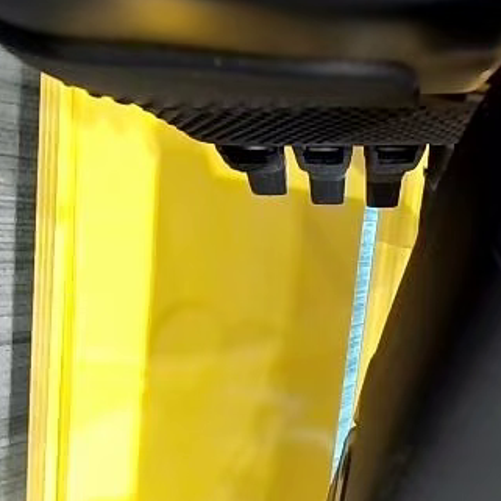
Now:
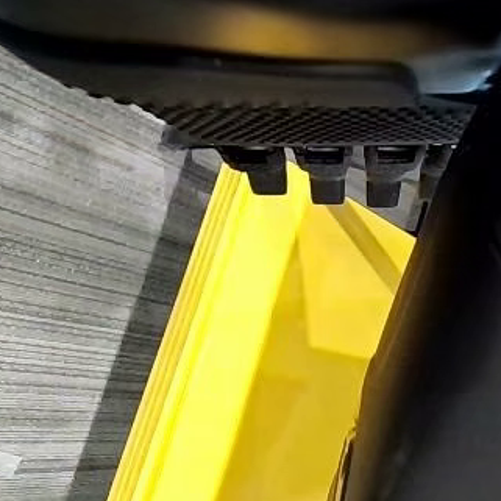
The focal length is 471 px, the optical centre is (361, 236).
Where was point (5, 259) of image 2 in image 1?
out of view
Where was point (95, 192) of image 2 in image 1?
out of view
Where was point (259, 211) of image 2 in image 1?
hidden
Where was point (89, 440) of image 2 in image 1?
[16, 314]
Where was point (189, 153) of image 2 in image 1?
out of view
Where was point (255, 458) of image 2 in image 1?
[186, 295]
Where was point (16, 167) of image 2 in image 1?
out of view
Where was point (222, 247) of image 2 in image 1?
hidden
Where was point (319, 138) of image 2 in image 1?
on the gripper
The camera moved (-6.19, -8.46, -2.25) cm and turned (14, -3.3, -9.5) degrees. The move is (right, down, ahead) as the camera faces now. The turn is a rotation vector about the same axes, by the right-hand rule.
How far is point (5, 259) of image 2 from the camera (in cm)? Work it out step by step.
Same point in image 1: out of view, so can't triangulate
Estimated depth: about 47.9 cm
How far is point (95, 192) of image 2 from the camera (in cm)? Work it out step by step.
Same point in image 1: out of view, so can't triangulate
Estimated depth: about 52.7 cm
